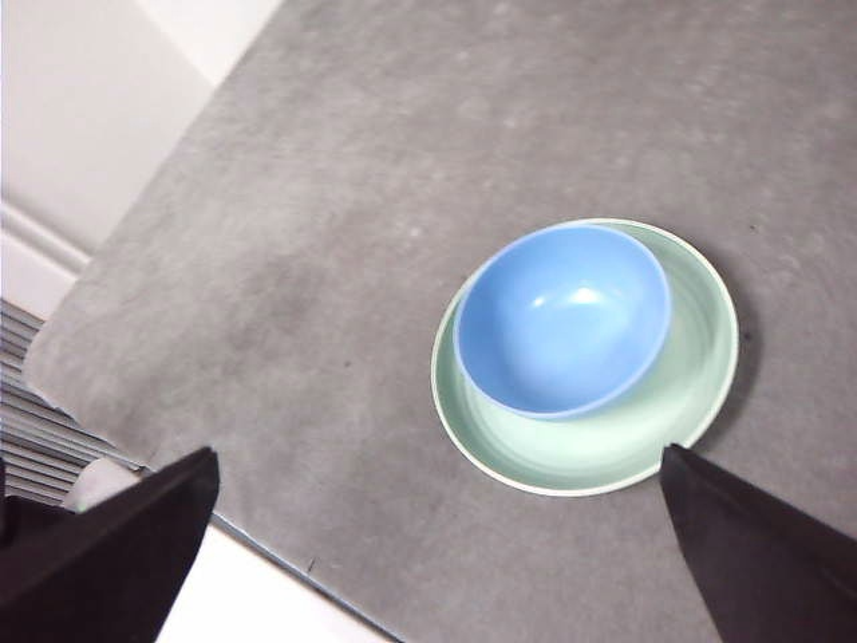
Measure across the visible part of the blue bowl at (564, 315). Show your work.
Physical size ~ 13.4 cm
Edge pixels: (487, 395), (639, 244)
Size in the image = sqrt((639 - 487)**2 + (395 - 244)**2) = 214 px
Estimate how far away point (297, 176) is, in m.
0.666
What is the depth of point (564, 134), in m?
0.520
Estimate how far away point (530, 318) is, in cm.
44.3
